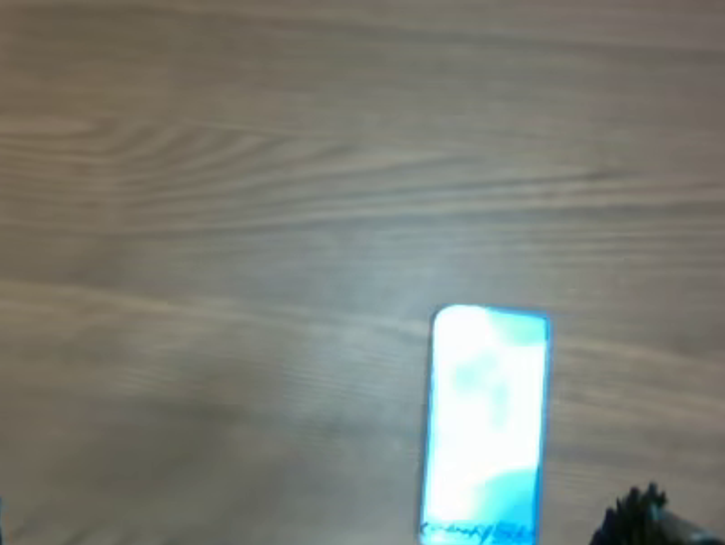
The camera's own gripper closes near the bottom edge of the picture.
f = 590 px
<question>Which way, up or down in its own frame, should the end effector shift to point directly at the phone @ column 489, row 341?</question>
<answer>Down.</answer>
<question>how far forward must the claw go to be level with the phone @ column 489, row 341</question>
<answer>Roughly 0.28 metres.</answer>
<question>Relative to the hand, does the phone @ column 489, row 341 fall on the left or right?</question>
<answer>Right.</answer>
